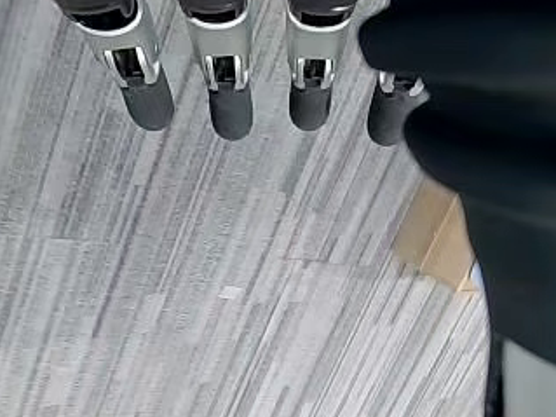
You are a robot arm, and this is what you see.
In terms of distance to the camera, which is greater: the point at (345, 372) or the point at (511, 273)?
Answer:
point at (345, 372)
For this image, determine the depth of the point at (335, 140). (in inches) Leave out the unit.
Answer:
32.1
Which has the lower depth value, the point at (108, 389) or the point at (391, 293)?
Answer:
point at (108, 389)
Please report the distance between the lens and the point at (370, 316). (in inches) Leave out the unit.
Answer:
42.7
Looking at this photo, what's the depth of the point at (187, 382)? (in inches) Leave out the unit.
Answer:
33.4
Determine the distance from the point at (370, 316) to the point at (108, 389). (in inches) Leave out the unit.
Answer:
21.1
